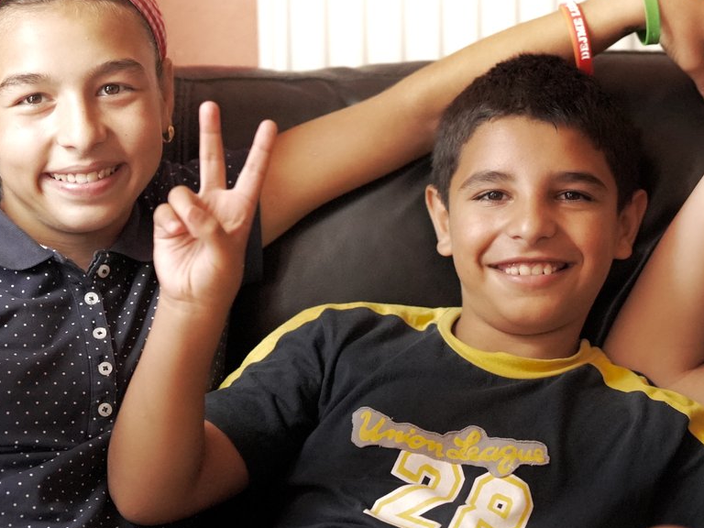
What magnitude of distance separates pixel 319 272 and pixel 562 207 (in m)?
0.29

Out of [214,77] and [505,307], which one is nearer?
[505,307]

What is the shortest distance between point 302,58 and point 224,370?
867 mm

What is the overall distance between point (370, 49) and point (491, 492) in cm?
115

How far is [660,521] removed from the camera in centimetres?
134

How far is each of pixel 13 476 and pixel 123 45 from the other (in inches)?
16.4

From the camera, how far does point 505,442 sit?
1356mm

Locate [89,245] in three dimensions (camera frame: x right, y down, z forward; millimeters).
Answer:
(-257, -19, 1481)

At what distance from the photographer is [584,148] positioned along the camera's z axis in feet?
4.78

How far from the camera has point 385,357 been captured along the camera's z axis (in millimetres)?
1441

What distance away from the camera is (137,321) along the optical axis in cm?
146

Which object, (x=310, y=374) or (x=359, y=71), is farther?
(x=359, y=71)

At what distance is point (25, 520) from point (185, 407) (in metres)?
0.22

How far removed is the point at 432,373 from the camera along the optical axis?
1420 mm

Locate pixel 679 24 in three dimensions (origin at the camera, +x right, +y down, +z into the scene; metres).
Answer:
(0.36, -0.27, 1.59)

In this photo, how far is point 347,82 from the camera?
1.70 metres

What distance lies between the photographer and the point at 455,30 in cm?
229

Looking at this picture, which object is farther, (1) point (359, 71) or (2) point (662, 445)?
(1) point (359, 71)

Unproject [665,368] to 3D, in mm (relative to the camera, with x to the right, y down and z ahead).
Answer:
(322, 108, 1480)

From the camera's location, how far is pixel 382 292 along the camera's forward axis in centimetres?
158

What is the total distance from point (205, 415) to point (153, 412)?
0.11m
